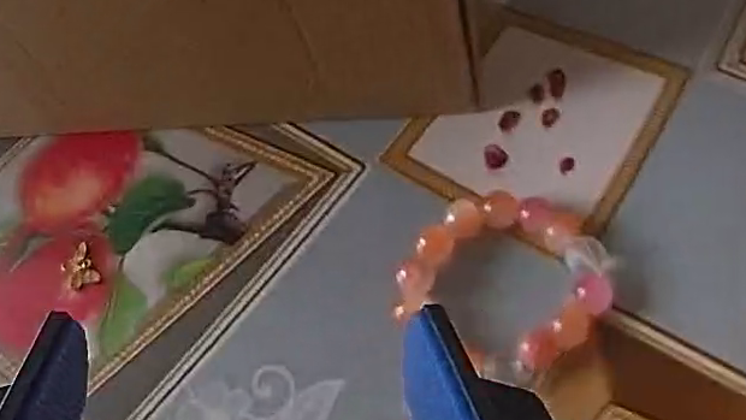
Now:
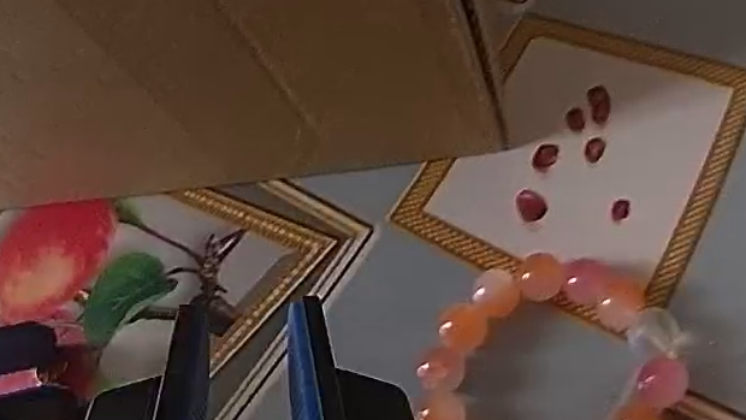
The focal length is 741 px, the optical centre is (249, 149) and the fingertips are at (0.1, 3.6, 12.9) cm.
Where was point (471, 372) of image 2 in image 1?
[438, 278]
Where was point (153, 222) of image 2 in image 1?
[176, 150]
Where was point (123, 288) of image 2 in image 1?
[147, 203]
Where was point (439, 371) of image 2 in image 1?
[414, 276]
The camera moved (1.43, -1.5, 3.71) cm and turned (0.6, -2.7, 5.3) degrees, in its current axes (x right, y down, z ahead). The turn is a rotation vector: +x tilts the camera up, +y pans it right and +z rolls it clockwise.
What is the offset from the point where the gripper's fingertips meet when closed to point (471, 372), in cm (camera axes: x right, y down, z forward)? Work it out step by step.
Match in image 1: (438, 278)
Lens distortion: too large to triangulate
Depth by eye ≈ 14.0 cm
Right of the camera ≈ 4.5 cm
Down from the camera ≈ 4.5 cm
Offset = (right, down, depth) − fingertips = (4.5, 4.5, 14.0) − (0.1, 3.6, 12.9) = (4.4, 0.9, 1.1) cm
Between the fingers? maybe
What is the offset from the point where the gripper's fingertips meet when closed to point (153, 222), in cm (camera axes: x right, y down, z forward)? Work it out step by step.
Match in image 1: (176, 150)
Lens distortion: small
Without the rotation = (176, 150) rotated by (-0.6, 2.7, -5.3) degrees = (212, 163)
Shift in x = 212 − 153 = 59 px
Pixels from centre = 212 − 249 = -37 px
Depth = (focal length × move right − pixels from centre × move ahead) / shift = (741 × 1.43 − (-37) × 3.71) / 59 = (1059.63 − (-137.27)) / 59 = 1196.9 / 59 = 20.3 cm
Right of the camera = (x − centre x) × depth / focal length = (153 − 249) × 20.3 / 741 = -2.6 cm
Down from the camera = (y − centre y) × depth / focal length = (222 − 149) × 20.3 / 741 = 2.0 cm
Offset = (right, down, depth) − fingertips = (-2.6, 2.0, 20.3) − (0.1, 3.6, 12.9) = (-2.7, -1.6, 7.4) cm
Between the fingers? no
